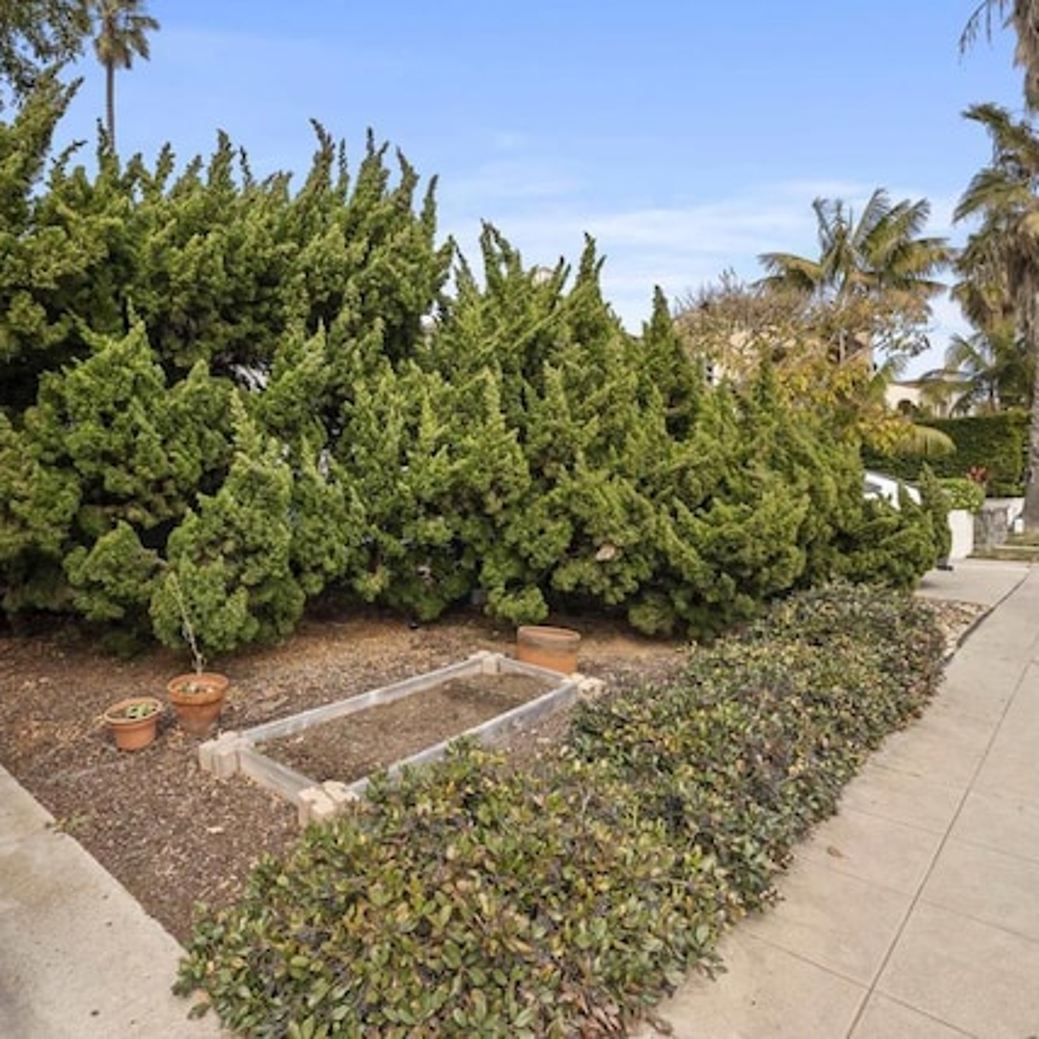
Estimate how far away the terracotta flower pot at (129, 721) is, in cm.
385.4
